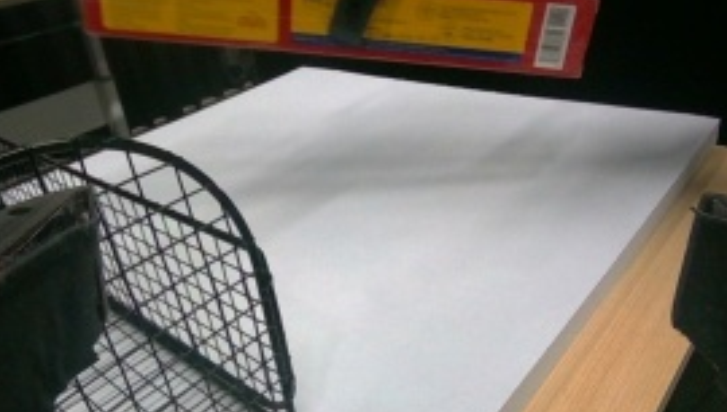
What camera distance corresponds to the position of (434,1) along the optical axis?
37.5 centimetres

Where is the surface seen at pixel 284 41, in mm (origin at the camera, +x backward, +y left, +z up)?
(-392, 54, 112)

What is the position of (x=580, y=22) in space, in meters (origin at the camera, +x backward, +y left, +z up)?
(-0.376, -0.138, 0.117)

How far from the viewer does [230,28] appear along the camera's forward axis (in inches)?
15.33

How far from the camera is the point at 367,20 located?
0.379 metres

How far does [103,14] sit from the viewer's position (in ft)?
1.264

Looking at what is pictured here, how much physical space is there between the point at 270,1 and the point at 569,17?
19.3cm

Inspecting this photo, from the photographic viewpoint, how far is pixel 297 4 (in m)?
0.380

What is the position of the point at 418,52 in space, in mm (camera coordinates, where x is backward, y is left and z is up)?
(-391, -36, 103)

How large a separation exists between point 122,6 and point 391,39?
18.3 centimetres

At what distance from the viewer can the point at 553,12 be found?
0.374 m

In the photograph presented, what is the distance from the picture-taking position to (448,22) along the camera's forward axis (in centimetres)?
38.1

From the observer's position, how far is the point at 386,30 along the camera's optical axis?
387 mm

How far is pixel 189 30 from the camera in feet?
1.280
